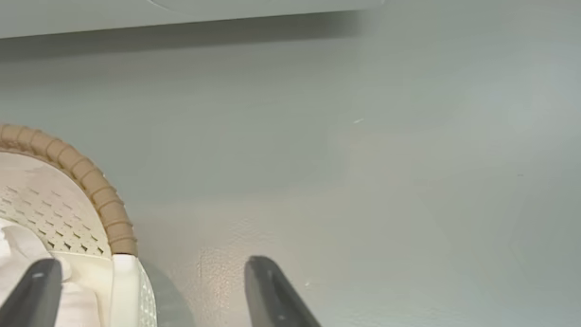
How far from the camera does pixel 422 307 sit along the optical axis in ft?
1.04

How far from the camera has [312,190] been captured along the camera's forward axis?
35.5 centimetres

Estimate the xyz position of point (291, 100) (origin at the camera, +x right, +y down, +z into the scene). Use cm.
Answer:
(-0.1, -4.6, 38.7)

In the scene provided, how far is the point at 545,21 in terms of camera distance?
0.42 metres

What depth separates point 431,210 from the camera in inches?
13.72

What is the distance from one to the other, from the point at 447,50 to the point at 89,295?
314mm

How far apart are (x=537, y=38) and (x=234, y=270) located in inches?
10.89

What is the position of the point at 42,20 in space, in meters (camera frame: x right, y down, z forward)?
(-0.176, -0.105, 0.329)

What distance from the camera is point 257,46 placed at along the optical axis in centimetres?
40.6

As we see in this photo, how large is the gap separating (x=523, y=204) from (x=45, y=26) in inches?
13.83

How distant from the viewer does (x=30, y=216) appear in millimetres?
240

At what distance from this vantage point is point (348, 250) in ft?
1.09

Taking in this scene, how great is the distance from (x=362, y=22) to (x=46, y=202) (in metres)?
0.29

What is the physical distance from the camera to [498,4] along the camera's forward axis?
0.42 metres

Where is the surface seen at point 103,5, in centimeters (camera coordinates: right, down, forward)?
(-12.7, -10.9, 32.6)

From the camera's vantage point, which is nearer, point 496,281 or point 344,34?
point 496,281

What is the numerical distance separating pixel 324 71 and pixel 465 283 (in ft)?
0.61

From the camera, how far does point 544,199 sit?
354 millimetres

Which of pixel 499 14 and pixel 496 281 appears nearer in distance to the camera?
pixel 496 281

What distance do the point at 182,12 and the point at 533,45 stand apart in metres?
0.25
